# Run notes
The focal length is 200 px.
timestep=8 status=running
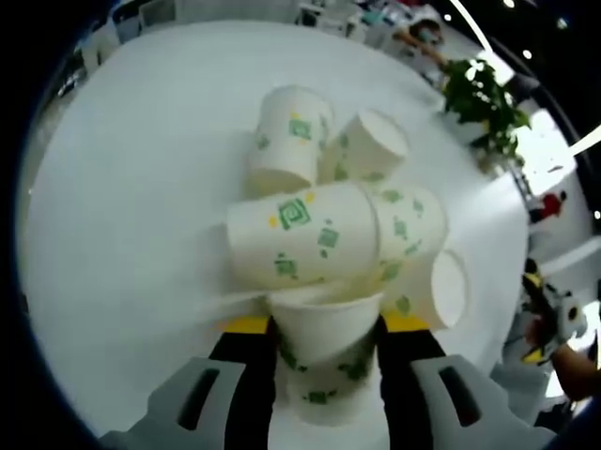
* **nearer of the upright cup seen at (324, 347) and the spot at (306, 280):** the upright cup seen at (324, 347)
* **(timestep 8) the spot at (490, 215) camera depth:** 0.40 metres
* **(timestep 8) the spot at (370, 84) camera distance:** 0.37 metres
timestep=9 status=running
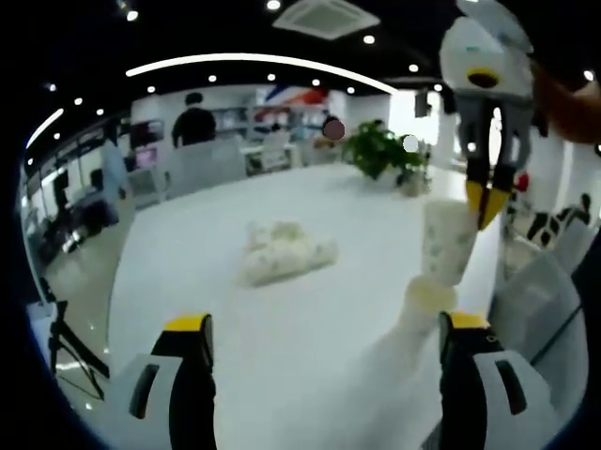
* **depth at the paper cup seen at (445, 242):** 0.16 metres
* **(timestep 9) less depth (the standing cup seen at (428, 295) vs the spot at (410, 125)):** the standing cup seen at (428, 295)
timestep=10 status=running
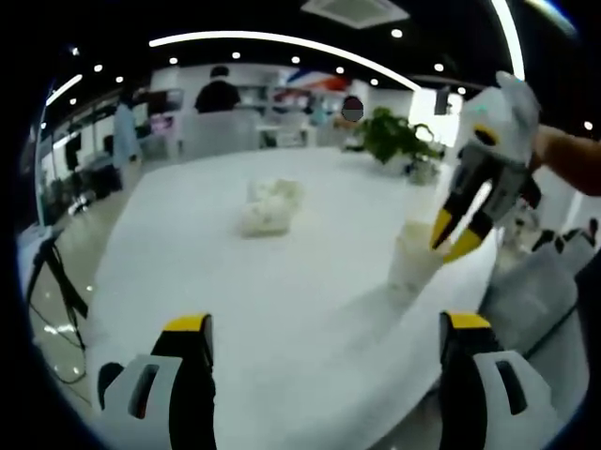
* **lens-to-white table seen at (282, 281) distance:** 0.28 metres
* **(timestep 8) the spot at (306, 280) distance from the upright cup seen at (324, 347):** 0.04 metres
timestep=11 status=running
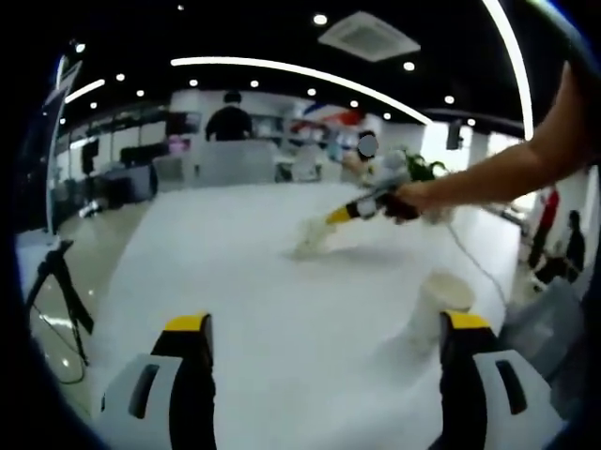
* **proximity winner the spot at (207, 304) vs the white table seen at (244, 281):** the spot at (207, 304)
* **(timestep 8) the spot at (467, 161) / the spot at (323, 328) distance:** 0.62 metres
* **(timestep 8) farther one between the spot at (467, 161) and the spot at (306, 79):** the spot at (467, 161)
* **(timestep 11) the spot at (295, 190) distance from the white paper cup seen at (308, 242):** 0.66 metres
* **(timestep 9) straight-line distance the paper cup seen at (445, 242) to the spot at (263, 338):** 0.26 metres
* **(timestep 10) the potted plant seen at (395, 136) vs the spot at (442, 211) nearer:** the spot at (442, 211)
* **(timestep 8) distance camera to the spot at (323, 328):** 0.08 metres
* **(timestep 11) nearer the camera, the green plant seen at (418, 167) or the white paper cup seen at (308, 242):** the white paper cup
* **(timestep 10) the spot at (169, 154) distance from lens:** 1.65 metres
